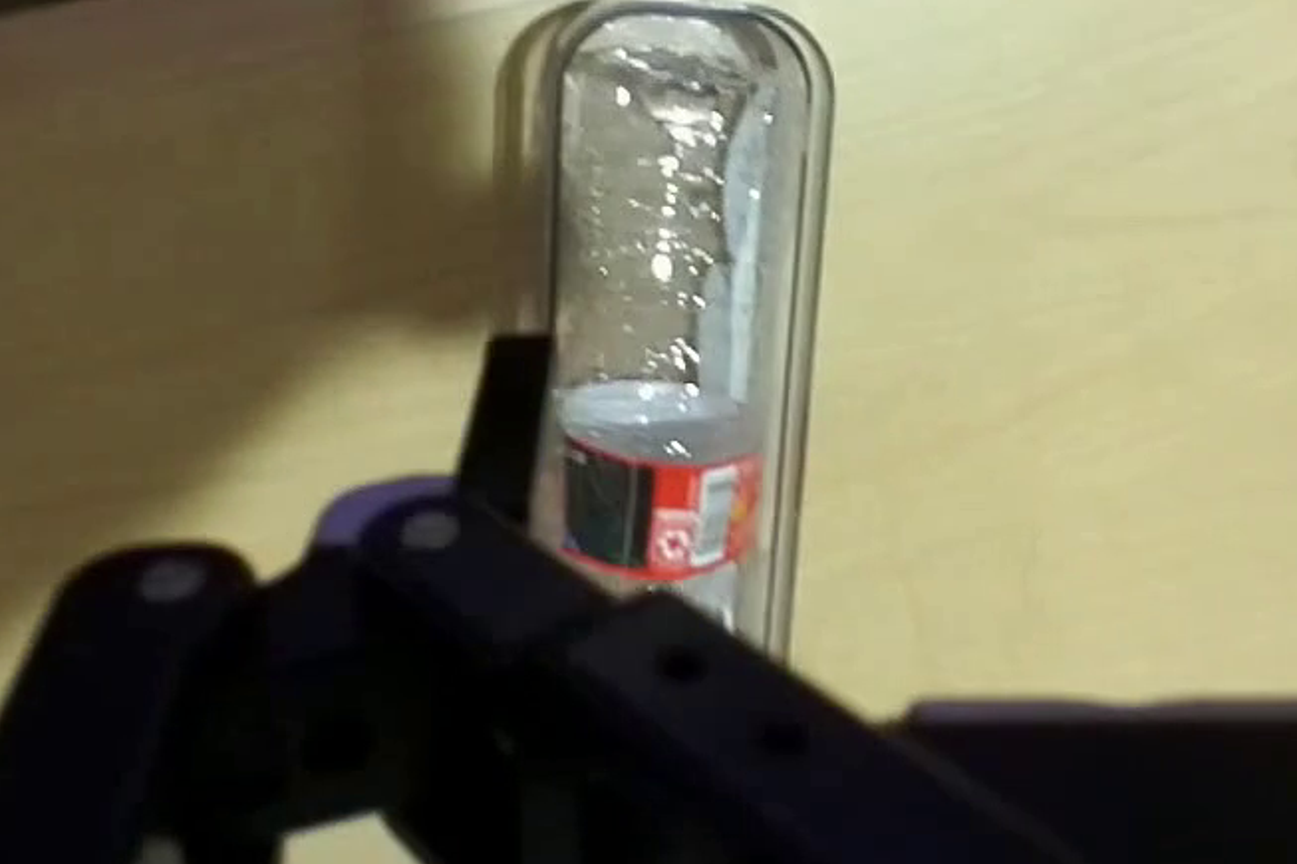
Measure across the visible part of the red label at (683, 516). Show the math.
Real size ≈ 5.4 cm
Edges: (567, 506), (753, 522)
Apparent size = √((753 - 567)² + (522 - 506)²) = 187 px
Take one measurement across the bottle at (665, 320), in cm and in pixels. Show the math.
Real size ≈ 7.4 cm
Edges: (551, 312), (805, 330)
Apparent size = √((805 - 551)² + (330 - 312)²) = 255 px
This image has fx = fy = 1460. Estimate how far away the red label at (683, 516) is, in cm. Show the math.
Depth = focal length × real size / apparent size = 1460 × 5.4 / 187 = 42.2 cm
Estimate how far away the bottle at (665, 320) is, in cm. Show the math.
Depth = focal length × real size / apparent size = 1460 × 7.4 / 255 = 42.4 cm
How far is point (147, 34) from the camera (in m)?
0.428
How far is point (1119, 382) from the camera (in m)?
0.512
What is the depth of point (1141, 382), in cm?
51.4
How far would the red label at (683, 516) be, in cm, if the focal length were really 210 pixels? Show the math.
Depth = focal length × real size / apparent size = 210 × 5.4 / 187 = 6.1 cm
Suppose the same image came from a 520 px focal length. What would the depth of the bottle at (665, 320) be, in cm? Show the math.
Depth = focal length × real size / apparent size = 520 × 7.4 / 255 = 15.1 cm
